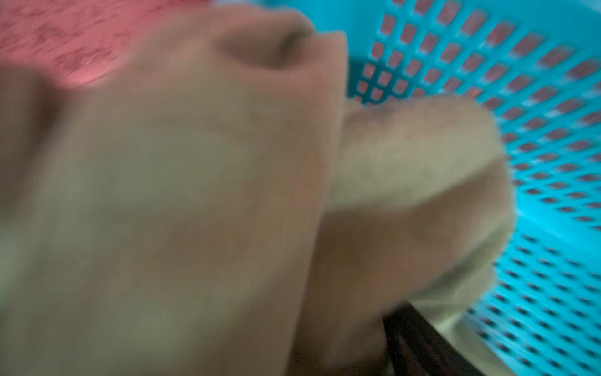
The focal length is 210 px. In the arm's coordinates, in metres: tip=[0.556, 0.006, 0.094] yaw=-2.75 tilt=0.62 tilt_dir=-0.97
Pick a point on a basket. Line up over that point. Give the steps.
Basket: at (520, 97)
Going straight down, the gripper lands at: (308, 265)
Offset right in the picture: about 0.106 m
Offset up in the picture: about 0.088 m
Picture right, in the arm's axes = (cos(yaw), sin(yaw)) = (cos(-2.75), sin(-2.75)) = (-0.924, -0.382)
Picture up, in the arm's axes = (-sin(yaw), cos(yaw)) = (0.382, -0.924)
Move = offset right * picture right + offset up * picture up = 0.106 * (-0.924, -0.382) + 0.088 * (0.382, -0.924) = (-0.064, -0.122) m
New position = tip + move = (0.556, 0.006) + (-0.064, -0.122) = (0.492, -0.116) m
Length of the move = sqrt((-0.064)^2 + (-0.122)^2) = 0.138 m
Lined up already (within 0.02 m)? 0.138 >= 0.02, so no
